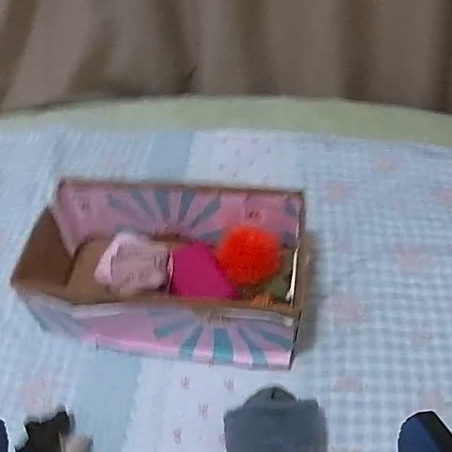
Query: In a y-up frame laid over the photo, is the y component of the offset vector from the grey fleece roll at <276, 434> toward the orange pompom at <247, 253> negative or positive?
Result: positive
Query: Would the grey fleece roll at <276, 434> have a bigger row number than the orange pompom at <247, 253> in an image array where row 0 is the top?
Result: yes
